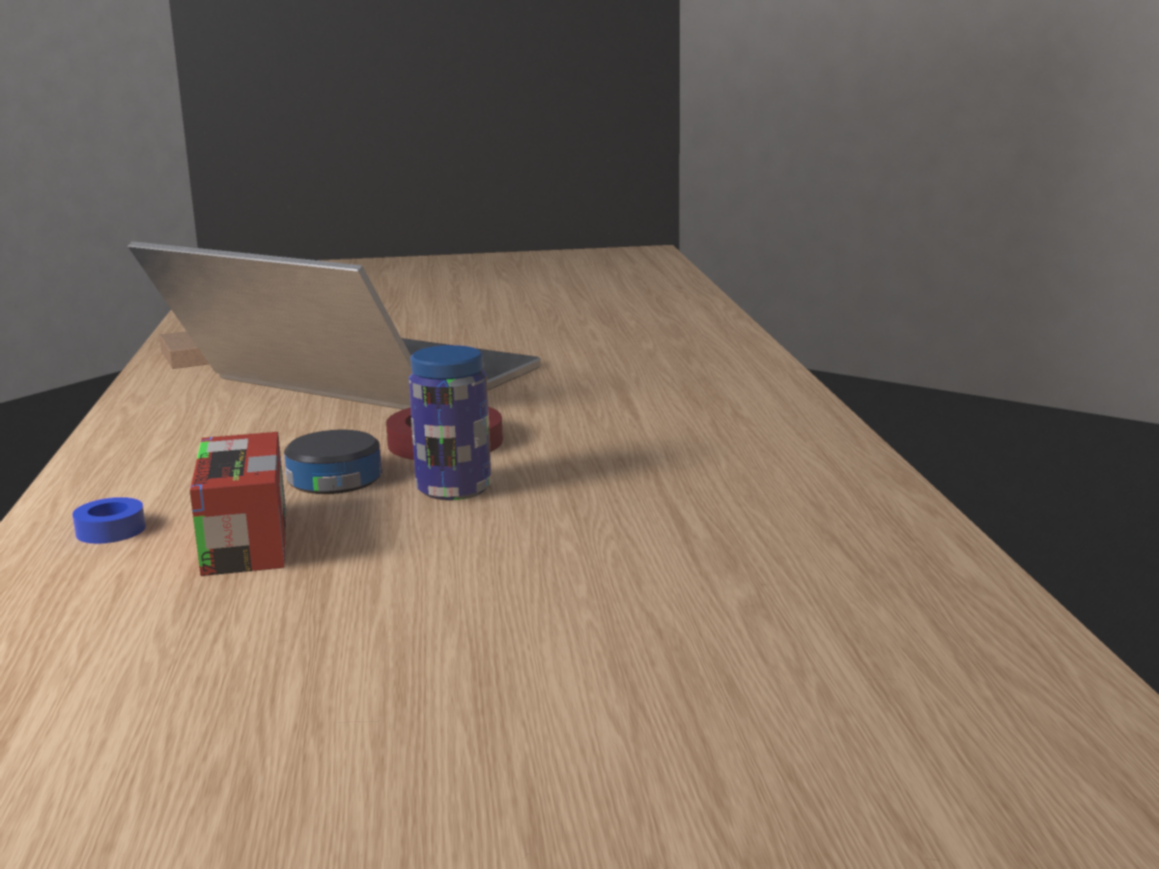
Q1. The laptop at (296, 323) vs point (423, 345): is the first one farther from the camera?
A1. No.

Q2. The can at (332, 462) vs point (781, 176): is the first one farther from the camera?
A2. No.

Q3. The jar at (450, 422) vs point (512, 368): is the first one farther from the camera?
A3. No.

